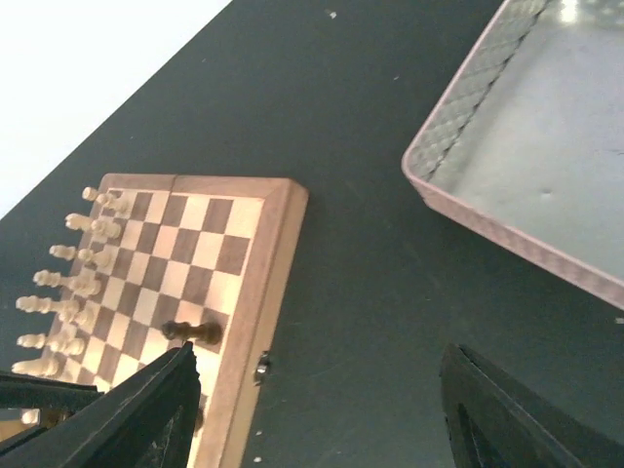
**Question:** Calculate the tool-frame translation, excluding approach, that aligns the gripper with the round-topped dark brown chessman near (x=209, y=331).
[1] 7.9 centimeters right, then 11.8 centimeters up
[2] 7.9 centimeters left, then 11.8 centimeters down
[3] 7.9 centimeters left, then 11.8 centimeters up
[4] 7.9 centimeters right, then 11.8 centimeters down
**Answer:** [2] 7.9 centimeters left, then 11.8 centimeters down

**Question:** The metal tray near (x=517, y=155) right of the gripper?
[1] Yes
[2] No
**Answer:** [1] Yes

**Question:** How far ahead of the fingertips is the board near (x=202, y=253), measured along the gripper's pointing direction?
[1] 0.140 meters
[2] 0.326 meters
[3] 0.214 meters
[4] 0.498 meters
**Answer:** [3] 0.214 meters

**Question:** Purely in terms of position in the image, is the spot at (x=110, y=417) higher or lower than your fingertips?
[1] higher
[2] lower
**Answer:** [2] lower

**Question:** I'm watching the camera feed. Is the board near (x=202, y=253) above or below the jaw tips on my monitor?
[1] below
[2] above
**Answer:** [2] above

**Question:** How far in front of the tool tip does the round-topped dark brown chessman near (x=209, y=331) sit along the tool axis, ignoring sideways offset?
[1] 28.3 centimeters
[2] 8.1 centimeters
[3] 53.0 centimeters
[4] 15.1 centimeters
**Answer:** [4] 15.1 centimeters

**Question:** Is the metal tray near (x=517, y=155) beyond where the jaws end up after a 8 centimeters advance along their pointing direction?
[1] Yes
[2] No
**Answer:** [1] Yes

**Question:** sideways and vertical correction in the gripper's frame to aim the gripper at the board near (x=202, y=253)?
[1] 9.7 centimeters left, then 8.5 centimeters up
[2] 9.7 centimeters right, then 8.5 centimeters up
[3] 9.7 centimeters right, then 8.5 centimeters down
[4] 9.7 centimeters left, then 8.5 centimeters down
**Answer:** [4] 9.7 centimeters left, then 8.5 centimeters down

